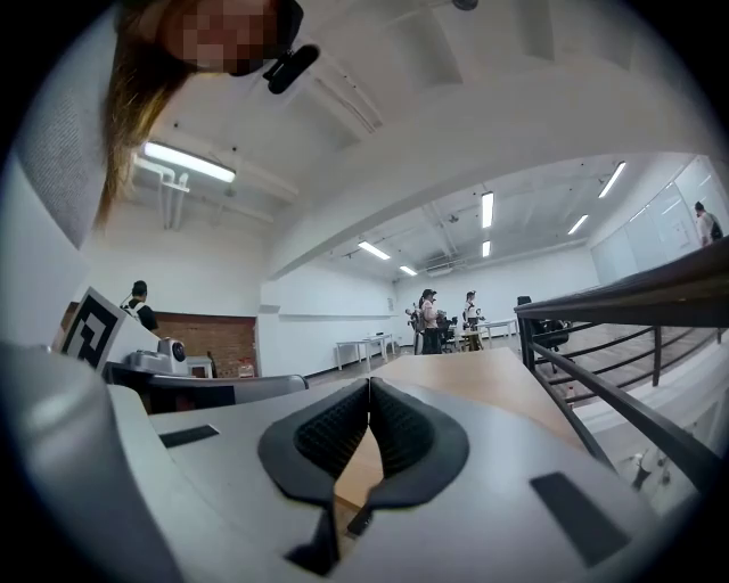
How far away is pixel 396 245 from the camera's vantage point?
5.25m

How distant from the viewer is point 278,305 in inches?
128.95

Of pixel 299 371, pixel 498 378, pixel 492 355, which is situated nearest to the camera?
pixel 498 378

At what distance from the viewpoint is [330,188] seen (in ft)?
7.34

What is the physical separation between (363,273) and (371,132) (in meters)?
4.42

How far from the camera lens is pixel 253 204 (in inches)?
107.53

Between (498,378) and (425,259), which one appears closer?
(498,378)

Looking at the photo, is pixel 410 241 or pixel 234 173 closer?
pixel 234 173

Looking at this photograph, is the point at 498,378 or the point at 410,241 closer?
the point at 498,378

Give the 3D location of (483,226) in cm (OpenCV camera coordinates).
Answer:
(260.1, -148.8, 332.0)

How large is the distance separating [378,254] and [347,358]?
3.08 meters

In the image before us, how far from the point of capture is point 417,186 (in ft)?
5.03

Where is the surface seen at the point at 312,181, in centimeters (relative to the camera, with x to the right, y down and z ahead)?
(-91.7, -183.7, 250.8)

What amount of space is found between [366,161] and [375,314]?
5.00 m

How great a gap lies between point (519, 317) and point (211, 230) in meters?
4.43

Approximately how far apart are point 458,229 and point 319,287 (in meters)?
4.38

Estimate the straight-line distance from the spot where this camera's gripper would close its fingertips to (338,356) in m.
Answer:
4.84

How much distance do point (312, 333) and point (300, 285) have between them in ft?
3.94

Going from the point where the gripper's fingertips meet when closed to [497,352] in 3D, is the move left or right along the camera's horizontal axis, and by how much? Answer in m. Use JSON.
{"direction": "right", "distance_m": 0.878}

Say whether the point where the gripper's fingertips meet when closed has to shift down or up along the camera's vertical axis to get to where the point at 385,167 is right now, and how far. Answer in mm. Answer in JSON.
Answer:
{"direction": "up", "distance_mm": 1497}

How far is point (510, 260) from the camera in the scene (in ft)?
16.78

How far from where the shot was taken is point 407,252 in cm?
579.4

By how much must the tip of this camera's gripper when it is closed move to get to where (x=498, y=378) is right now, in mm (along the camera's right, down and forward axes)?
(536, 299, 451)

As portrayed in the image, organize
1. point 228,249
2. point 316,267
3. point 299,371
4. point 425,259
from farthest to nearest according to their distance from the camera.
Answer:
point 425,259 → point 316,267 → point 299,371 → point 228,249

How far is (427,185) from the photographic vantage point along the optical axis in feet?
4.83

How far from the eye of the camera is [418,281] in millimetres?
6974

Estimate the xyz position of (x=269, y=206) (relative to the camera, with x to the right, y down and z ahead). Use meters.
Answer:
(-1.931, -1.676, 2.912)
